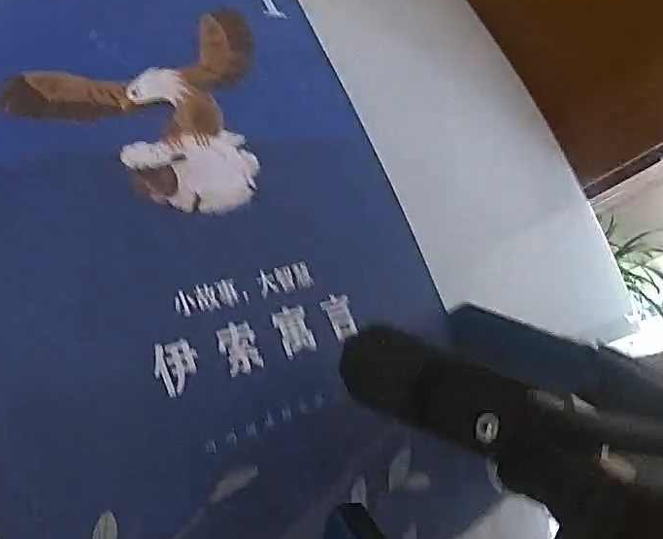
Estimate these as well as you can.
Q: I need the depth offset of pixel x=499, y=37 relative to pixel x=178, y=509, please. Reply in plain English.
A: The distance from the camera to pixel x=499, y=37 exceeds that to pixel x=178, y=509 by 29.8 cm.
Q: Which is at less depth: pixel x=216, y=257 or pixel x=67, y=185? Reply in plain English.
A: Comparing pixel x=216, y=257 with pixel x=67, y=185, the nearer to the camera is pixel x=67, y=185.
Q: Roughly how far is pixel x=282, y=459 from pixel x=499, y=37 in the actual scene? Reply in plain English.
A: As the crow flies, pixel x=282, y=459 to pixel x=499, y=37 is 38.4 cm.
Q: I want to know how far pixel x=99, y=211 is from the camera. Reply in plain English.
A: In camera coordinates, pixel x=99, y=211 has a depth of 13.7 cm.
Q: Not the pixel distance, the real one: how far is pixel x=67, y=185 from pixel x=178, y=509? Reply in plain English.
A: distance from pixel x=67, y=185 to pixel x=178, y=509 is roughly 8.2 cm
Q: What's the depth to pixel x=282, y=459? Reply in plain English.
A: The z-distance from the camera to pixel x=282, y=459 is 14.5 cm.
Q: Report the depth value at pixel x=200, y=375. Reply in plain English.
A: Pixel x=200, y=375 is at a depth of 13.8 cm.
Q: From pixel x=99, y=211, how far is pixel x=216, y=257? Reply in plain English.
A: The Euclidean distance from pixel x=99, y=211 to pixel x=216, y=257 measures 3.3 cm.
